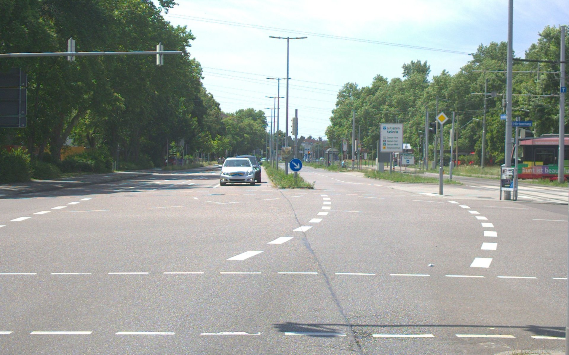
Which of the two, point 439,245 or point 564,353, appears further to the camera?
point 439,245

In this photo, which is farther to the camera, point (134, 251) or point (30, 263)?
point (134, 251)

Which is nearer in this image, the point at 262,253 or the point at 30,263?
the point at 30,263

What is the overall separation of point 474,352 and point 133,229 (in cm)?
1312

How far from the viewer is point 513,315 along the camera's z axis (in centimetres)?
984

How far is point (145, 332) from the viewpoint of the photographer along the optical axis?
8573 millimetres

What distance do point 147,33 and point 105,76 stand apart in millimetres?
11076

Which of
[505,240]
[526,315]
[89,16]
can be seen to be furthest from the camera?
[89,16]

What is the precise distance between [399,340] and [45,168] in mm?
55886

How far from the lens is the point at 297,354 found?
7.65 metres

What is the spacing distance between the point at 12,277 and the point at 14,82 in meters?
36.8

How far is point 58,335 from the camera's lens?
847 cm

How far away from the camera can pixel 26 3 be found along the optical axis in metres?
42.3

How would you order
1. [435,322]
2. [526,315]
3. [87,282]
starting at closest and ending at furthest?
[435,322]
[526,315]
[87,282]

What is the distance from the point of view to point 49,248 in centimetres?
1621

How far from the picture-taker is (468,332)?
29.0 ft

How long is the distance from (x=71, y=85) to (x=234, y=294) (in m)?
52.7

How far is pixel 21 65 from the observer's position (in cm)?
4547

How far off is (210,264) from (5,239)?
5.80 metres

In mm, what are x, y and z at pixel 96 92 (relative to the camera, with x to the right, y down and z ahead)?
(-12979, -5666, 70962)

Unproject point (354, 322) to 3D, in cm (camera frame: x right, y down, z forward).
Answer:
(65, 133, 909)

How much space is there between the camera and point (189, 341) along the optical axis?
8.24 meters

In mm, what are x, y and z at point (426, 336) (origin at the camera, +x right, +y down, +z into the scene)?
(1229, 1386, 8709)
